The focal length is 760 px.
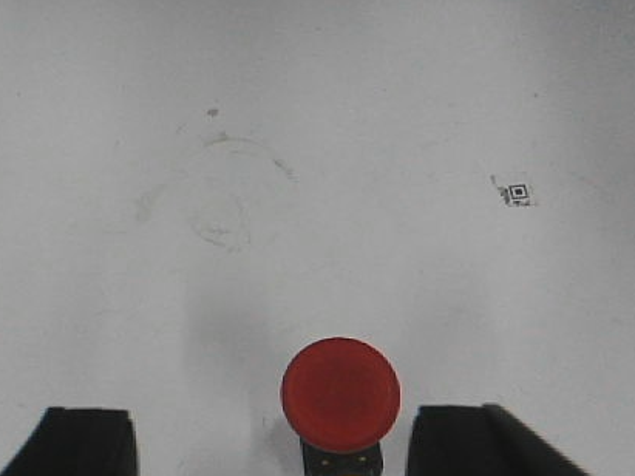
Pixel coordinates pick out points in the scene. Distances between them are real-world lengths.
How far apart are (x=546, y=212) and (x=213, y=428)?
0.593 ft

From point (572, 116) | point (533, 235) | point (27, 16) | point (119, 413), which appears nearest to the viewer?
point (119, 413)

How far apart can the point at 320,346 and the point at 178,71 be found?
20.8cm

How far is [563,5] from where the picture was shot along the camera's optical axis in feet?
1.41

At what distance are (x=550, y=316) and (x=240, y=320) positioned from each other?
135mm

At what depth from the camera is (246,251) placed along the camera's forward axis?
35.0 cm

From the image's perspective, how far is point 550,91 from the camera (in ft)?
1.30

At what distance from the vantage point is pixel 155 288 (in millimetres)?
340

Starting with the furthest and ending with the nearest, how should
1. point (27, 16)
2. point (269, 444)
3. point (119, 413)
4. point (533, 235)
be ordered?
1. point (27, 16)
2. point (533, 235)
3. point (269, 444)
4. point (119, 413)

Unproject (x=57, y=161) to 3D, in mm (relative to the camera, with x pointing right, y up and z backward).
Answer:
(-128, 38, -371)

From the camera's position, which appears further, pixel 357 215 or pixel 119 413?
pixel 357 215

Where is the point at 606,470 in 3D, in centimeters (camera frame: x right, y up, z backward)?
(11.3, -9.1, -30.5)

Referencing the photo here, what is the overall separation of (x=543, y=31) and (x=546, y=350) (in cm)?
18.2

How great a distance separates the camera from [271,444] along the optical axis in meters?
0.31

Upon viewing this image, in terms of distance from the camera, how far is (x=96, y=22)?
41.8 cm

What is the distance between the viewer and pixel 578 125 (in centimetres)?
38.6

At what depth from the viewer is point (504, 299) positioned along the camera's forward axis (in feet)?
1.11

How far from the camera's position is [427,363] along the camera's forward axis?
0.33 meters

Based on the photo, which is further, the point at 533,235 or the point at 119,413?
the point at 533,235

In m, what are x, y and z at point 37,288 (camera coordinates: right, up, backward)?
(-0.126, -0.023, -0.337)

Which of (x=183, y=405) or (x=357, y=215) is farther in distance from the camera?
(x=357, y=215)

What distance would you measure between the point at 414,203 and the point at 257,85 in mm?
105

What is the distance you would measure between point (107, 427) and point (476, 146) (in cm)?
30.6
